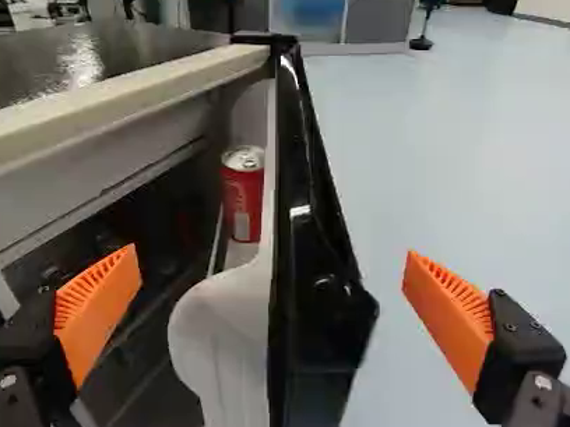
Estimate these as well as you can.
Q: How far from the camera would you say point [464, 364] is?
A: 13.4 cm.
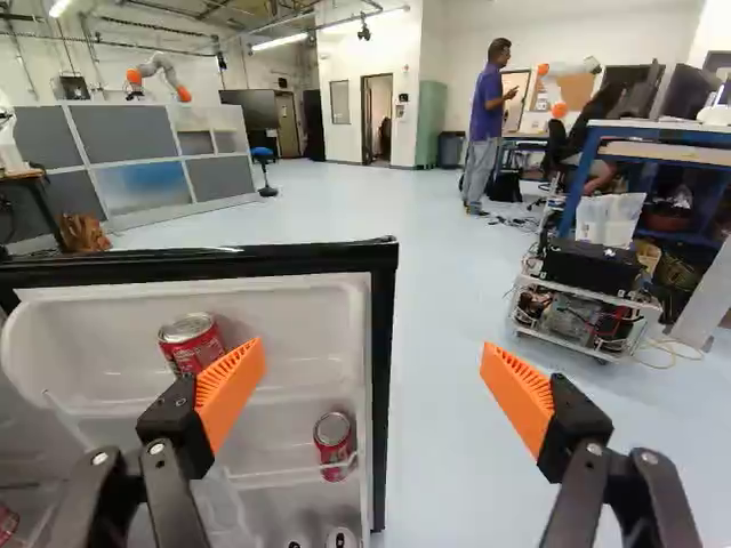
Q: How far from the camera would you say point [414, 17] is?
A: 536.6 cm.
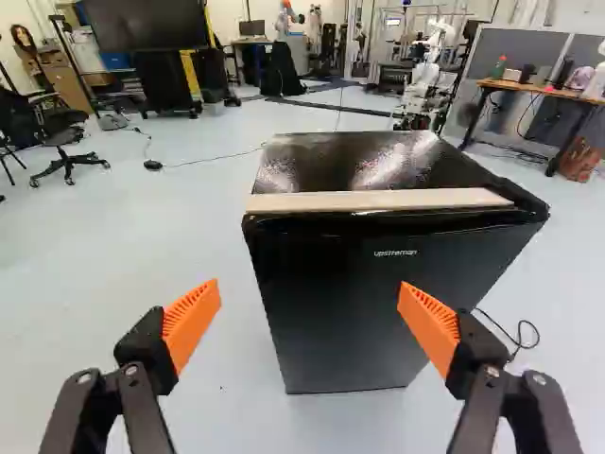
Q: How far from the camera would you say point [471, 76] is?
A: 253.6 cm.
